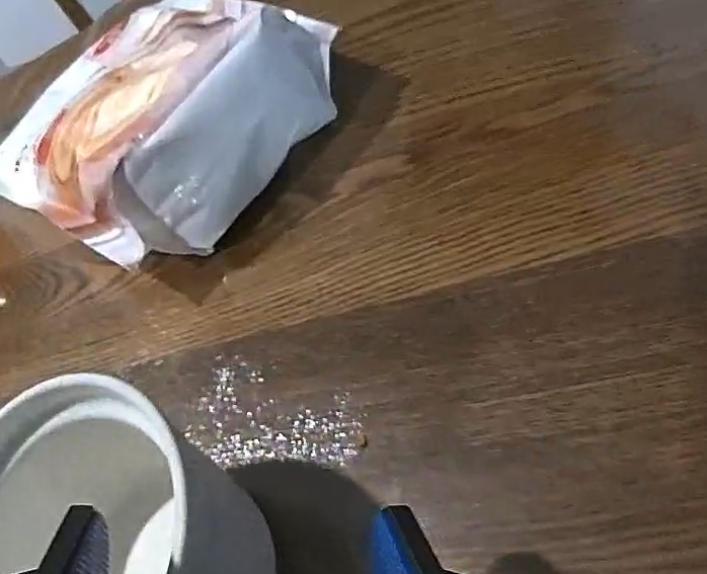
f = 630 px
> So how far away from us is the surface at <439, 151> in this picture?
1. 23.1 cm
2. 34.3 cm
1
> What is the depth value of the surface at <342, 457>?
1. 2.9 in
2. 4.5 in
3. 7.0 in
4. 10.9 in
3
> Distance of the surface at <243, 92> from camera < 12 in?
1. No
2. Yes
2
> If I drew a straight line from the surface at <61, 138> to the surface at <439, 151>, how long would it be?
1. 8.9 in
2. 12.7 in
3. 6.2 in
3
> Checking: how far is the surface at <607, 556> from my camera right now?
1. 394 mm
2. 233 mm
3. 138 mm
3
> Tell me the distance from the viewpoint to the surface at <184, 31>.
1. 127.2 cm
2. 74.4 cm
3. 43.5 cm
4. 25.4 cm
4
